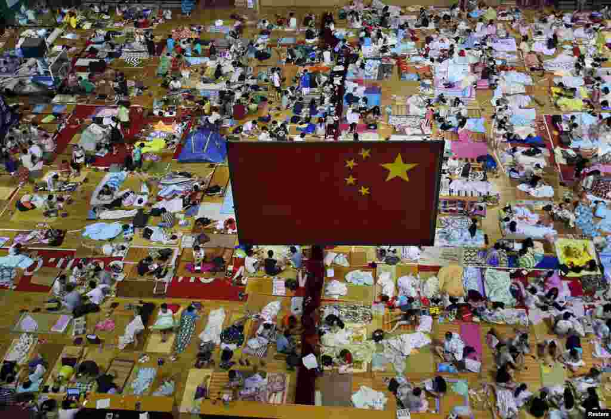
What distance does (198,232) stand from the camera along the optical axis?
18875 millimetres

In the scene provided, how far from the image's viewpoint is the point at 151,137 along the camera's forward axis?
2227 centimetres

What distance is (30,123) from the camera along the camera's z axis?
2339 cm

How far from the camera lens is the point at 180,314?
1662 centimetres

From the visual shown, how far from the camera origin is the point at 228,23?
2864cm

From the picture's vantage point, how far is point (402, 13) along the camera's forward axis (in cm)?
2844

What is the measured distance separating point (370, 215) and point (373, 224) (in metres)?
0.27

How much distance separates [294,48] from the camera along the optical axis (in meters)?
26.1

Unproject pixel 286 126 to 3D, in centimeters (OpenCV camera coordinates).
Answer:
(-72, -306, 2205)

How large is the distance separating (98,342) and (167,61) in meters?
14.0

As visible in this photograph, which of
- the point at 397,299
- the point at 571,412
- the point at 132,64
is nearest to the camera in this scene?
the point at 571,412

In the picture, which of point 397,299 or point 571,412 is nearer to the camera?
point 571,412

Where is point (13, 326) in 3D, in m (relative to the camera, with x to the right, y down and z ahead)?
(-8.09, 3.25, 16.52)

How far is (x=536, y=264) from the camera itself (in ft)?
56.3

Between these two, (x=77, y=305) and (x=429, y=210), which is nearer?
(x=429, y=210)

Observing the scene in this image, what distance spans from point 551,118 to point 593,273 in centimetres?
738

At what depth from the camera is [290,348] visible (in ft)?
51.2

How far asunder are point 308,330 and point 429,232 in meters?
4.13

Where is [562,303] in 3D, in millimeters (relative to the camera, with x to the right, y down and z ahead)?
(6933, 2536, 16094)

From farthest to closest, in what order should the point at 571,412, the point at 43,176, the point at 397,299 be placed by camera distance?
the point at 43,176 > the point at 397,299 > the point at 571,412

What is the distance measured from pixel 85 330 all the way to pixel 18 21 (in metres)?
19.4

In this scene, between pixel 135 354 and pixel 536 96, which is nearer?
pixel 135 354

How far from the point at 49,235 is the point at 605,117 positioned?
1984 centimetres
